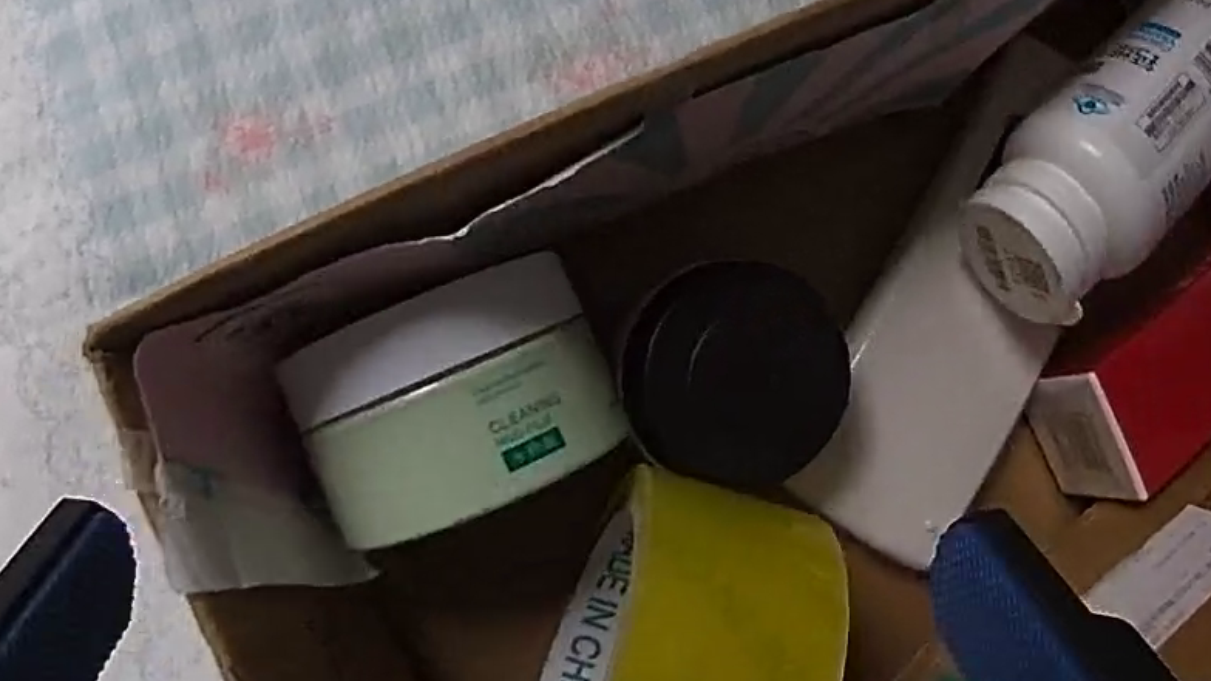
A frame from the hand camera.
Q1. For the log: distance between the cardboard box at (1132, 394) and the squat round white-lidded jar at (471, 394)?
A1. ~7.0 in

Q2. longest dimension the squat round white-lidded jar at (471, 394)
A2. ~2.5 in

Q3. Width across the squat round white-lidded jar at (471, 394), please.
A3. ~1.7 in

